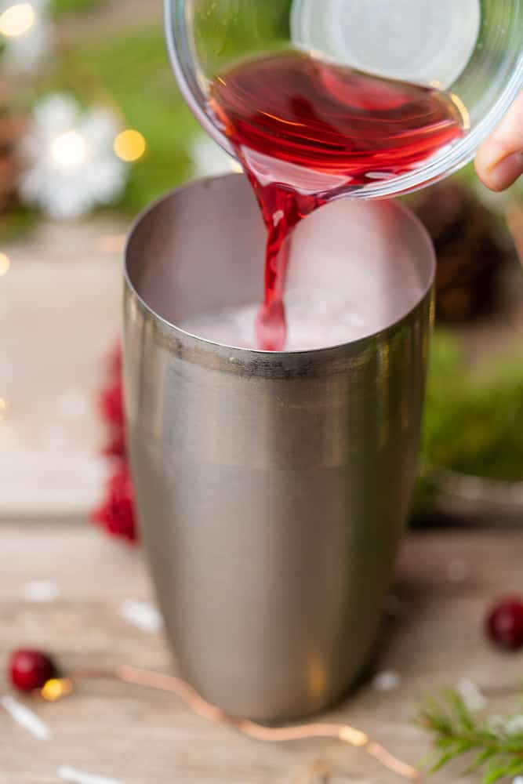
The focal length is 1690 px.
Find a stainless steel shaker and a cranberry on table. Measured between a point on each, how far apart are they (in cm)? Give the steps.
Stainless steel shaker: pixel (274, 445), depth ≈ 47.1 cm
Cranberry on table: pixel (30, 669), depth ≈ 53.3 cm
Difference across the image ≈ 10.5 cm
Depth difference = 53.3 − 47.1 = 6.2 cm
Total distance = √(difference across the image² + depth difference²) = √(10.5² + 6.2²) = 12.2 cm
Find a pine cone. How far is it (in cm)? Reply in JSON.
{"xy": [461, 251], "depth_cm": 67.8}
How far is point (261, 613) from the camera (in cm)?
51.0
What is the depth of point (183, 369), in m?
0.468
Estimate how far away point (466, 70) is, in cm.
48.5
